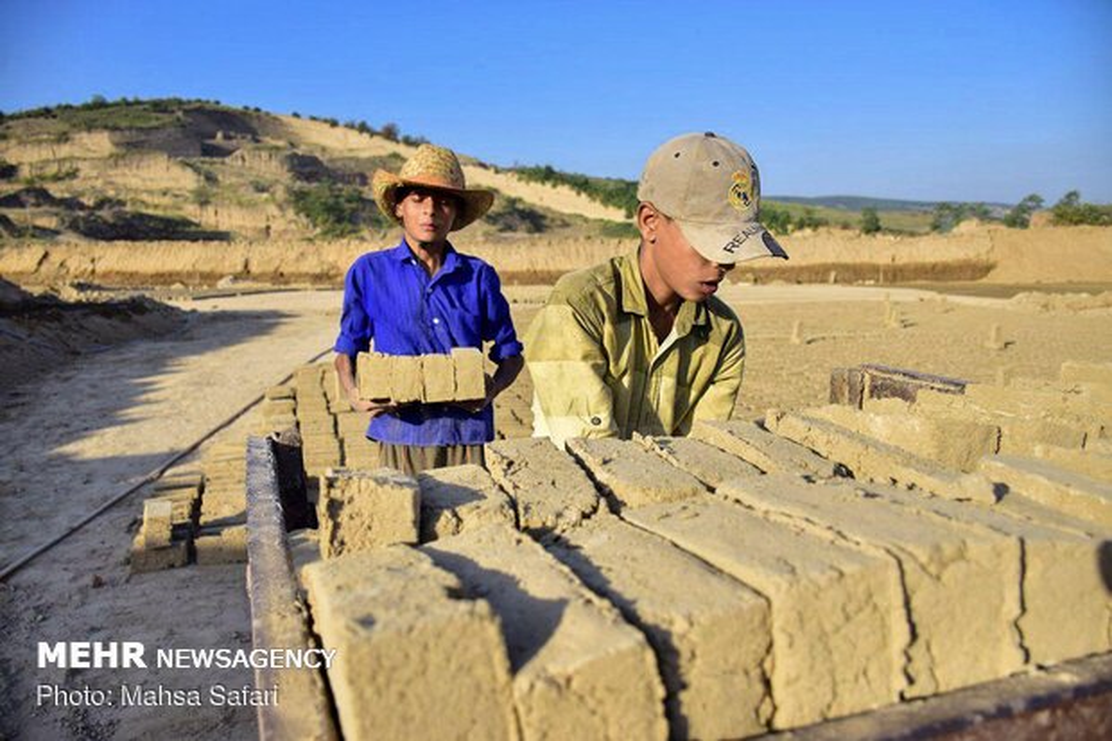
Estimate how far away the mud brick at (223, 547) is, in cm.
473.0
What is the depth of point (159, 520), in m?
4.629
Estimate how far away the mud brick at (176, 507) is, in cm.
515.6
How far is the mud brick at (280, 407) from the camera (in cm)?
752.3
